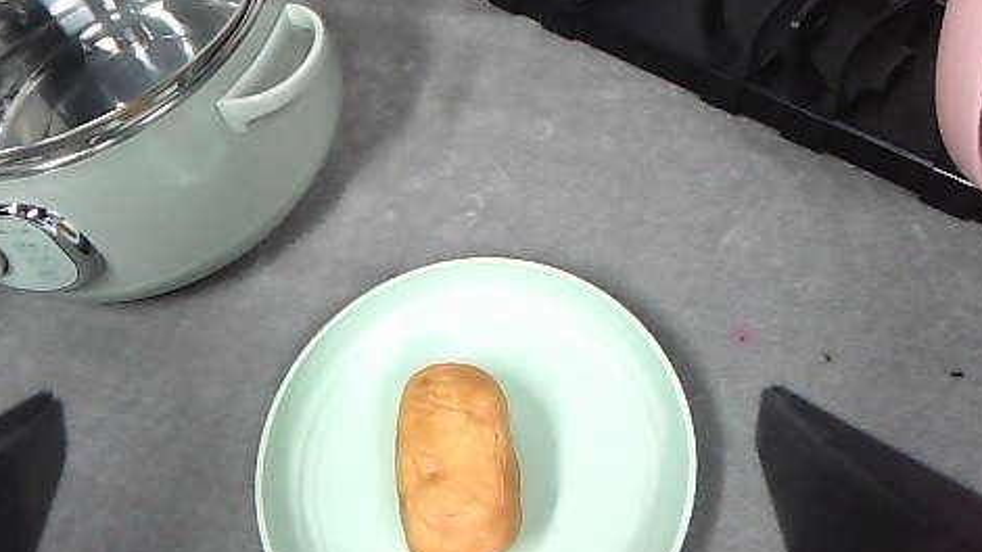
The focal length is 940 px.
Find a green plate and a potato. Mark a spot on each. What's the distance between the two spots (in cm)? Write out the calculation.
Green plate: at (604, 435), depth ≈ 43.3 cm
Potato: at (460, 498), depth ≈ 38.5 cm
Offset across the image ≈ 7.0 cm
Depth offset = 43.3 - 38.5 = 4.8 cm
Straight-line distance = √(offset across the image² + depth offset²) = √(7.0² + 4.8²) = 8.5 cm
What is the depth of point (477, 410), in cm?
40.5
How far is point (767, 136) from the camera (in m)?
0.517
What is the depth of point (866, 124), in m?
0.496
